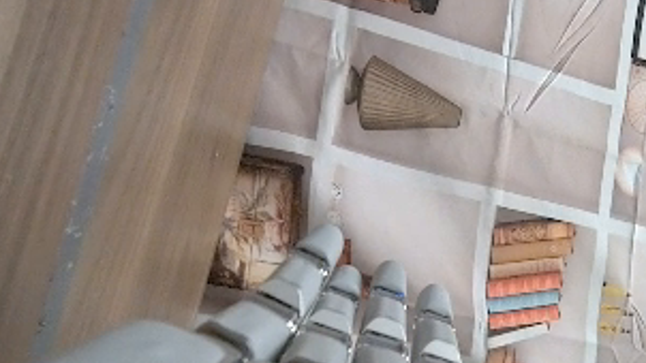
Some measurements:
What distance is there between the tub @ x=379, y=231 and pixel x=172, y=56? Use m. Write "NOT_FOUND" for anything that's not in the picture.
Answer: NOT_FOUND
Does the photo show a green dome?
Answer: no
camera to pixel x=35, y=48 distance pls
Use m.
Answer: Pixel x=35, y=48 sits 0.228 m from the camera.
